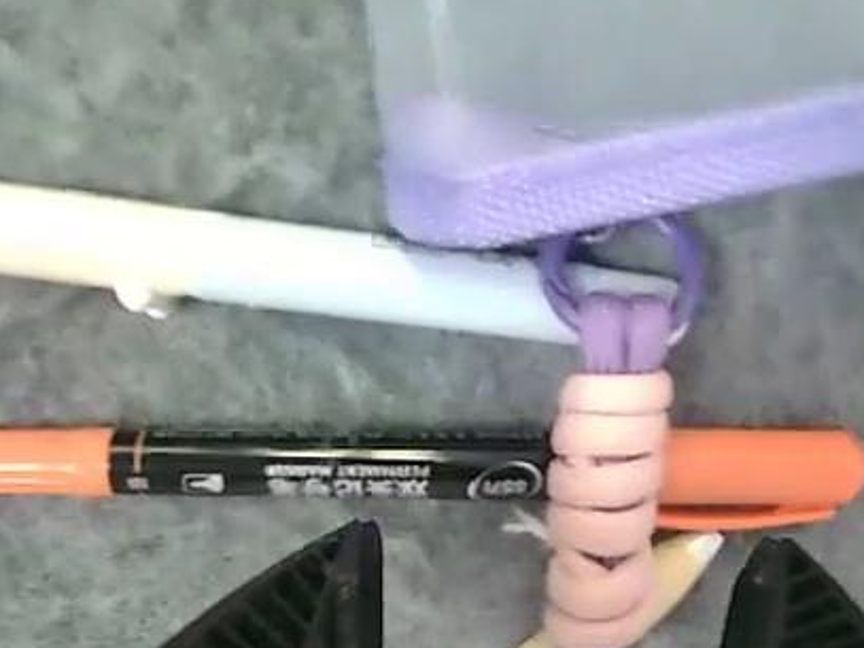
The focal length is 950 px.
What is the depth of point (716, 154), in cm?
11.5
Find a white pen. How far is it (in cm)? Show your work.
Pixel: (158, 253)
Opposite edges: (157, 312), (173, 207)
Apparent span = √((173 - 157)² + (312 - 207)²) = 106 px
Physical span ≈ 1.5 cm
Depth = focal length × physical span / apparent span = 950 × 1.5 / 106 = 13.4 cm
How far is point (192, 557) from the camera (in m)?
0.155
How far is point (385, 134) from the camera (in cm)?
13.7
